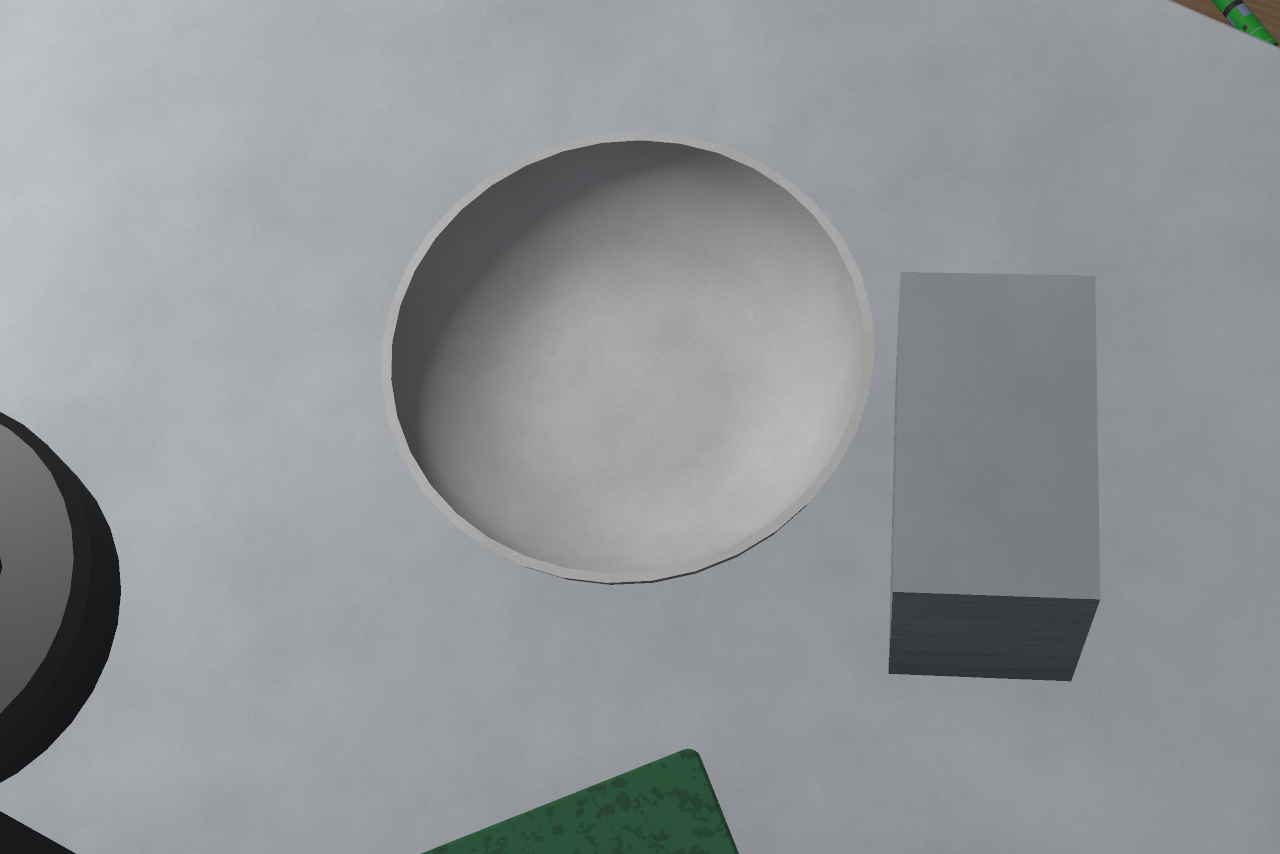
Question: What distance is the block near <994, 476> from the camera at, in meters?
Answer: That's 0.546 m.

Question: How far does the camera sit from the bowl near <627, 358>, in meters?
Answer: It's 0.651 m away.

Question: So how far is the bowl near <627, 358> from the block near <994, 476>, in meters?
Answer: Looks like 0.147 m.

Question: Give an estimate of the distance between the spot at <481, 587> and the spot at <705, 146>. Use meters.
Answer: Around 0.152 m, point to point.

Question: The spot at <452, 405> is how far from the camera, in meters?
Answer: It's 0.639 m away.

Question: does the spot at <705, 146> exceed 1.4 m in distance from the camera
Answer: No

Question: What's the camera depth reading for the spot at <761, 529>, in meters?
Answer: Close to 0.588 m.

